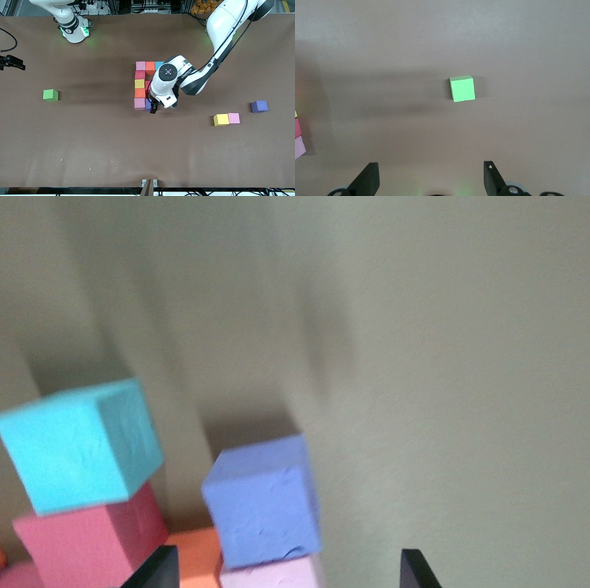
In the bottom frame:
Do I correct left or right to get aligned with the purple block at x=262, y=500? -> left
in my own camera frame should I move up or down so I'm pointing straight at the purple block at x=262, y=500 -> up
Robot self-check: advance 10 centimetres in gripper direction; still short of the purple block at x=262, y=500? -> no
